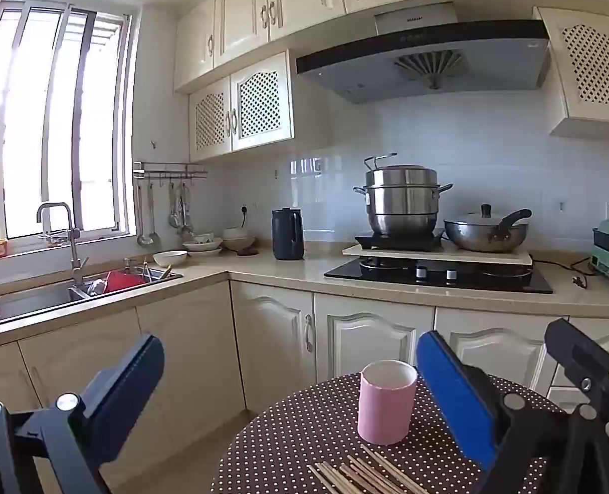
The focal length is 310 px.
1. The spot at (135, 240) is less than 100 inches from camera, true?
yes
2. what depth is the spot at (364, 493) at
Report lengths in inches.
It's roughly 11.2 inches from the lens.
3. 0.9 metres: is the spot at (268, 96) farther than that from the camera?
yes
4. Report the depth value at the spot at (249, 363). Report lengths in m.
Somewhere near 1.244 metres.
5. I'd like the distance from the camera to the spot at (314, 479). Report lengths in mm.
Maybe 318 millimetres.
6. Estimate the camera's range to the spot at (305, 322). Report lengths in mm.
Roughly 1034 millimetres from the viewpoint.
